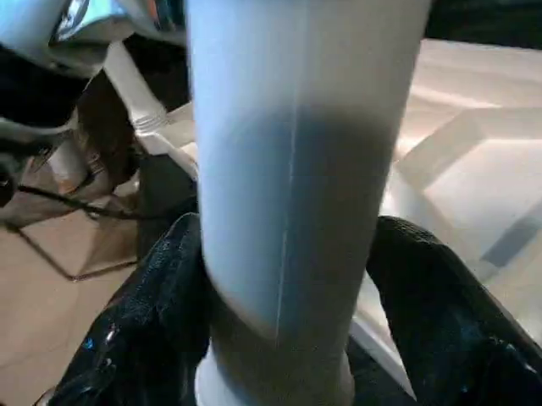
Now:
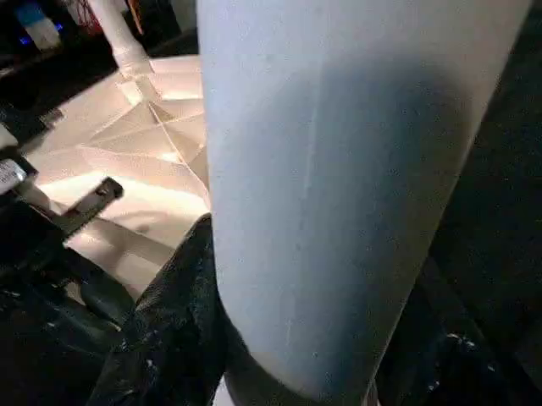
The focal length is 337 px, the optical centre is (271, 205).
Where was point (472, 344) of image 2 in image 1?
on the gripper
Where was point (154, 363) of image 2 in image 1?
on the gripper
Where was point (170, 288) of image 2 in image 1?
on the gripper
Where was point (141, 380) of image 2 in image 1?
on the gripper
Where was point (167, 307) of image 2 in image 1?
on the gripper
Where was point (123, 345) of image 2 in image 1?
on the gripper
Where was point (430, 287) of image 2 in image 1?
on the gripper
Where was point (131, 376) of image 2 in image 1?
on the gripper
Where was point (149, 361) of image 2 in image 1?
on the gripper
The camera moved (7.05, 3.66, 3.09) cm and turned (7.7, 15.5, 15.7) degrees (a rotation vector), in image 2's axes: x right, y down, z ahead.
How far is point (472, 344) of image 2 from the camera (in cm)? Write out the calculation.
Same point in image 1: it moves with the camera, so can't triangulate
Depth by eye ≈ 5.9 cm
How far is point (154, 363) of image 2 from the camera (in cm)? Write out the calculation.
Same point in image 1: it moves with the camera, so can't triangulate
Depth by eye ≈ 5.4 cm
